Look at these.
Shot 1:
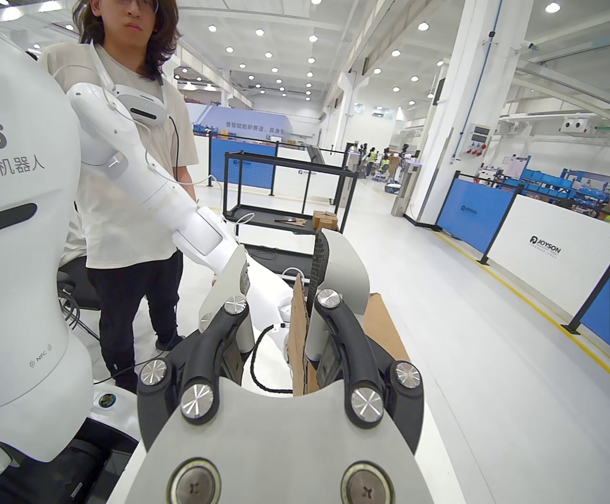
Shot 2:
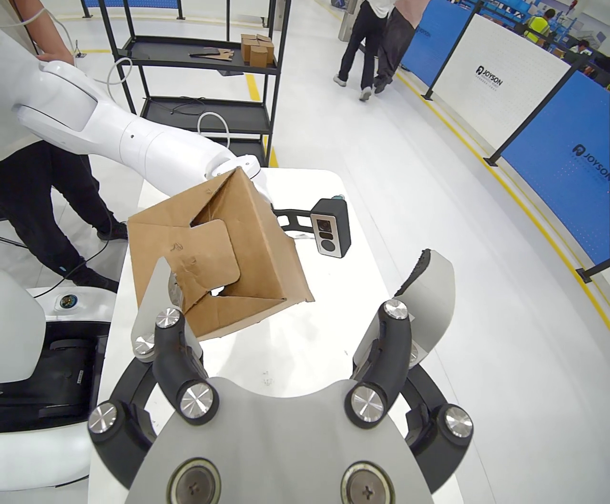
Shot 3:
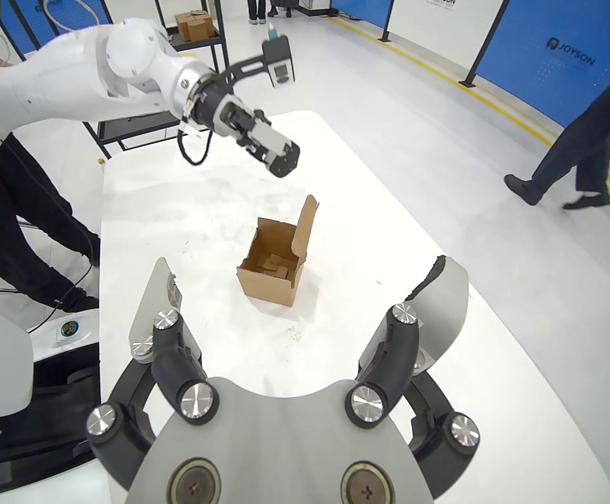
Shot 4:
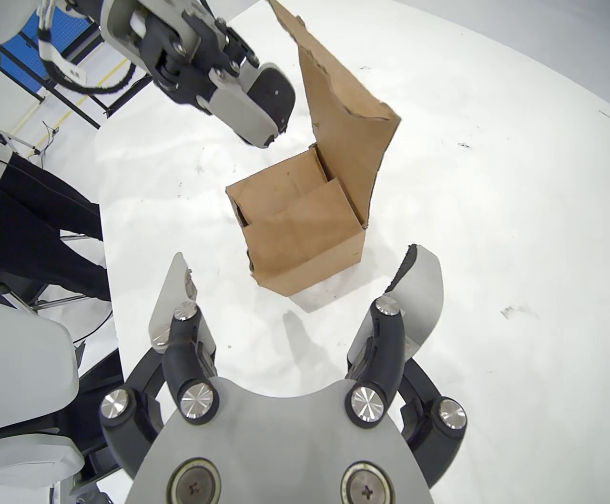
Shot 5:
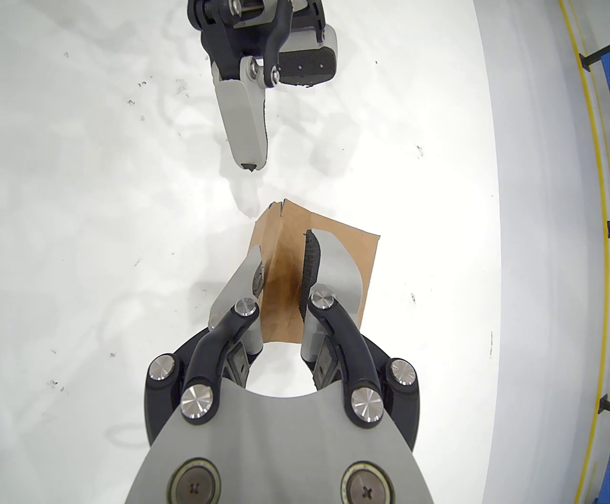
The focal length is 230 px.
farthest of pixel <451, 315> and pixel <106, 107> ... Pixel <451, 315>
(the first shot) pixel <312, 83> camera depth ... 18.4 ft
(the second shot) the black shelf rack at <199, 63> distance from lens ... 3.6 ft
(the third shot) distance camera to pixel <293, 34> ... 9.6 ft
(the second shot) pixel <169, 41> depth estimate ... 3.9 ft
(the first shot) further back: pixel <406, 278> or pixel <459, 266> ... Pixel <459, 266>
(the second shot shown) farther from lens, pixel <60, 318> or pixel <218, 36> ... Pixel <218, 36>
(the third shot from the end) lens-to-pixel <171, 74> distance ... 0.9 ft
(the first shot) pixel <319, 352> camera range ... 0.3 ft
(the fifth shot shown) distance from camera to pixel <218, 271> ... 0.7 ft
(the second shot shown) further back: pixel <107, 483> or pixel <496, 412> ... Pixel <496, 412>
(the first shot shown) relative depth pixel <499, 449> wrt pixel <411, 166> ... -10.3 ft
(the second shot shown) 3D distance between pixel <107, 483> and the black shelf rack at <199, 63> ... 4.8 ft
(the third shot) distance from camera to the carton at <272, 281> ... 1.0 ft
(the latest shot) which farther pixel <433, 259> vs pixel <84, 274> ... Pixel <433, 259>
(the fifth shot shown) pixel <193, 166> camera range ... 0.7 ft
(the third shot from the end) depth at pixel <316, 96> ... 6.7 ft
